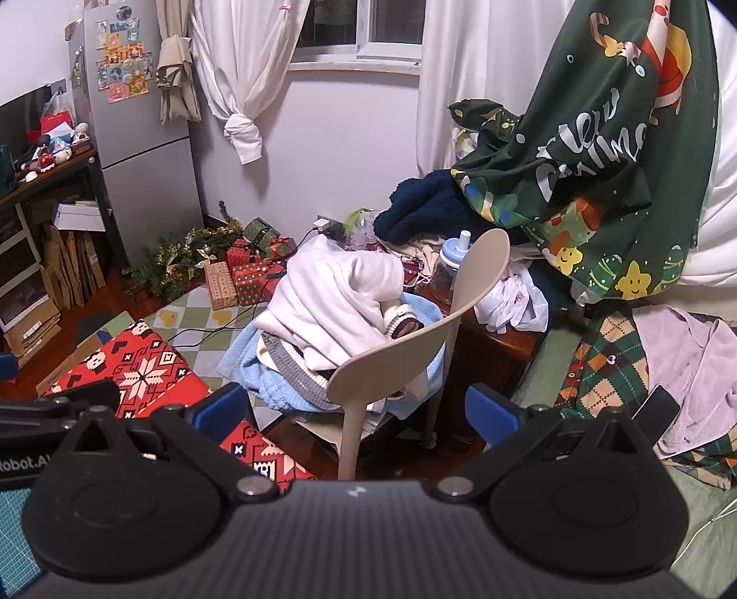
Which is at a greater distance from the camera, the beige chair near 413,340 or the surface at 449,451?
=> the surface at 449,451
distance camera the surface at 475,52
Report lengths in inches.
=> 23.8 in
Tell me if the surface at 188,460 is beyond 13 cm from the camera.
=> no
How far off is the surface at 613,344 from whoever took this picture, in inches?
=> 19.7 in
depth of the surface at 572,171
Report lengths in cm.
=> 46.6 cm
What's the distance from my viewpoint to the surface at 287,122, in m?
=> 1.086 m
